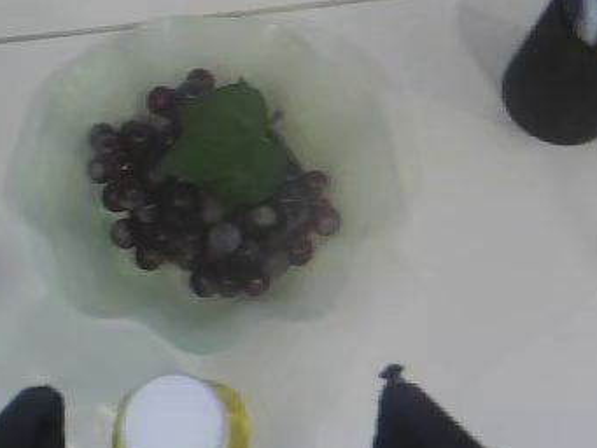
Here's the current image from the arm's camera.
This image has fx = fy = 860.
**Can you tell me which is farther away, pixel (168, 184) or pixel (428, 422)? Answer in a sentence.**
Pixel (168, 184) lies farther out.

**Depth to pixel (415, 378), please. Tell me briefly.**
Depth: 534 millimeters.

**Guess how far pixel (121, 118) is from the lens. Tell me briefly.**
Depth: 537 millimeters.

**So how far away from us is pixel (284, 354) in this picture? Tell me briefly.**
About 532 millimeters from the camera.

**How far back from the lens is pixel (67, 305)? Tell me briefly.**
Looks like 529 millimeters.

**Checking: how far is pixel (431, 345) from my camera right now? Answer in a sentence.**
I'd estimate 543 millimeters.

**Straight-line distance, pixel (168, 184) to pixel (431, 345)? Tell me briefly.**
Somewhere around 190 millimeters.

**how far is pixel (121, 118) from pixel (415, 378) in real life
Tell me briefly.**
About 243 millimeters, straight-line.

